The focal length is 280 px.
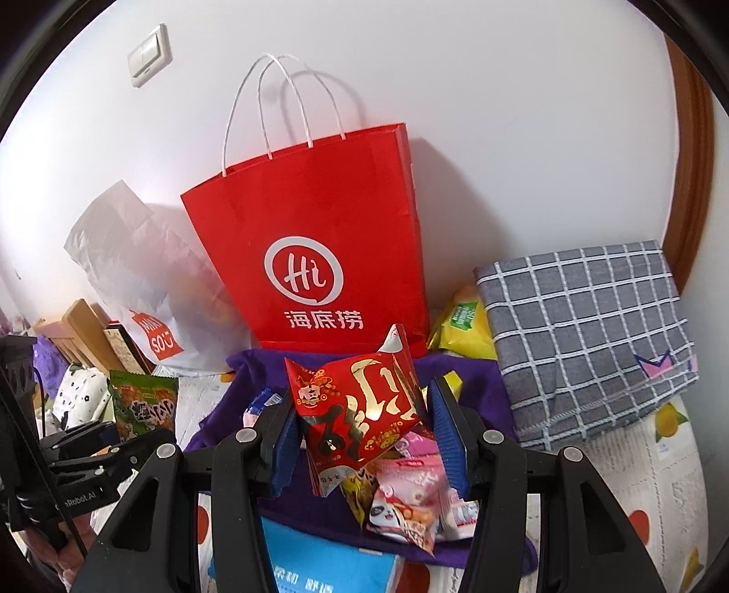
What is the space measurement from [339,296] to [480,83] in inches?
11.41

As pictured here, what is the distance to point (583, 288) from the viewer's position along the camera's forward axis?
0.921 ft

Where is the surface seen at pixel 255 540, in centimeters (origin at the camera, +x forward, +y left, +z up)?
(4.0, 2.4, -4.8)

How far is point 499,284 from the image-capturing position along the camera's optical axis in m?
0.311

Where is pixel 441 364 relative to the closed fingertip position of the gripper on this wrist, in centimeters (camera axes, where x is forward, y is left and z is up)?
(17.4, -7.8, -2.3)

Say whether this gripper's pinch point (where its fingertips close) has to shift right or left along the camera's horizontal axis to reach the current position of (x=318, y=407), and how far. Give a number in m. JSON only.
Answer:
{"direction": "left", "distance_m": 0.019}

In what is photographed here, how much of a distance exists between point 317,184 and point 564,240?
13.26 inches

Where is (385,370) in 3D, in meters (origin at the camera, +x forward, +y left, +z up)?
(0.101, -0.006, -0.022)

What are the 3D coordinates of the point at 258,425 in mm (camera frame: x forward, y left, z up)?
(80, 36, -37)

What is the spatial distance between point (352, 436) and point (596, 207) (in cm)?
41.7

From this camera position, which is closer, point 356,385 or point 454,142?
point 356,385

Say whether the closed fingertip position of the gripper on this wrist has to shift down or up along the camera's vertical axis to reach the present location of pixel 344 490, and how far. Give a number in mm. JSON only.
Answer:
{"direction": "down", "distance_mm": 115}

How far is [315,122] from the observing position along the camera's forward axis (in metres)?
0.271

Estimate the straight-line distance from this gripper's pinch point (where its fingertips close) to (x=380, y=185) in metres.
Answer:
0.156

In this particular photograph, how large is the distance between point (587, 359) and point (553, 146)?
25.8cm

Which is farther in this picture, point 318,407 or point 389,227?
point 389,227

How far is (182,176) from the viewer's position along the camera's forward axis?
0.318m

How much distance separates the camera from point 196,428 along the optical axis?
0.317 m

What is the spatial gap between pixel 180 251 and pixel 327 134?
0.783ft

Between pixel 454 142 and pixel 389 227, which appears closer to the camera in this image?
pixel 389 227

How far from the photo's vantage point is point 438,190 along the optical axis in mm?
313

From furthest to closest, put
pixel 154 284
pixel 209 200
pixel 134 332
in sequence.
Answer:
pixel 134 332
pixel 154 284
pixel 209 200

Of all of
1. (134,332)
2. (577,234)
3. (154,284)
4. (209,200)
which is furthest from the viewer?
(134,332)

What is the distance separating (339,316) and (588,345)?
0.973 ft

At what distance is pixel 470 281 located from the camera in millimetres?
383

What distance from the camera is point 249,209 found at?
0.230 m

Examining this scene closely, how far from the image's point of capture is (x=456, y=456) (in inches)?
2.92
